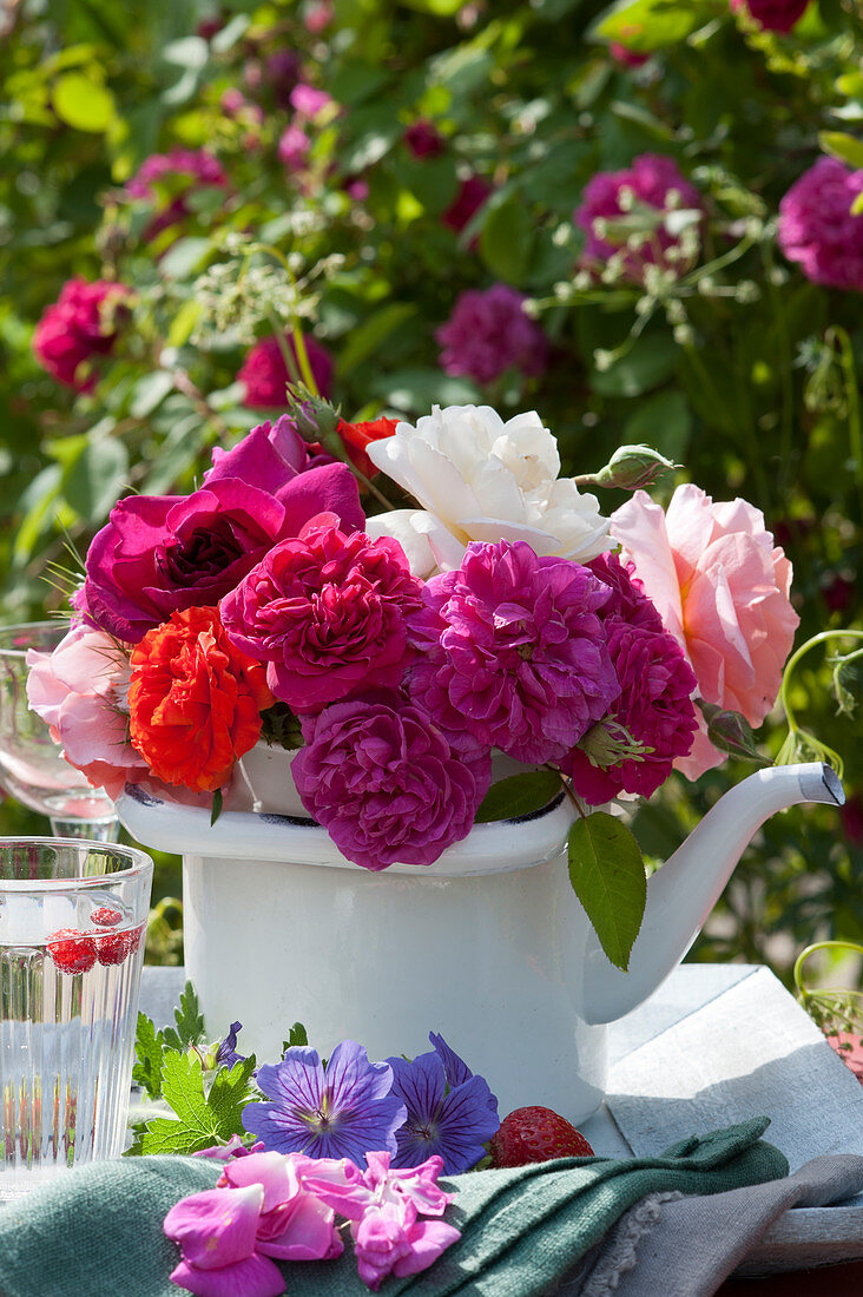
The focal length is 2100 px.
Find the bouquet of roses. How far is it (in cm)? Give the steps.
Pixel: (417, 630)
Opposite edges: (34, 660), (792, 630)
Apparent span = sqrt((792 - 34)**2 + (660 - 630)**2) = 759 px
True span ~ 25.2 cm
Depth = focal length * true span / apparent span = 2100 * 25.2 / 759 = 69.7 cm
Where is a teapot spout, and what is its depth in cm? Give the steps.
Pixel: (698, 883)
Opposite edges: (587, 1019), (815, 762)
Apparent span = sqrt((815 - 587)**2 + (1019 - 762)**2) = 344 px
True span ~ 12.4 cm
Depth = focal length * true span / apparent span = 2100 * 12.4 / 344 = 75.7 cm
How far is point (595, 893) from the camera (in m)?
0.70
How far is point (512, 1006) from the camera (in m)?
0.72
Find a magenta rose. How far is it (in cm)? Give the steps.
Pixel: (198, 545)
Opposite edges: (79, 610), (351, 478)
Apparent span = sqrt((351 - 79)**2 + (610 - 478)**2) = 302 px
True span ~ 10.2 cm
Depth = focal length * true span / apparent span = 2100 * 10.2 / 302 = 70.9 cm
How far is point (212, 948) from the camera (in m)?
0.74
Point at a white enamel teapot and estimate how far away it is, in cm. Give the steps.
Pixel: (434, 933)
Opposite edges: (184, 928), (838, 803)
Apparent span = sqrt((838 - 184)**2 + (928 - 803)**2) = 666 px
True span ~ 22.7 cm
Depth = focal length * true span / apparent span = 2100 * 22.7 / 666 = 71.6 cm
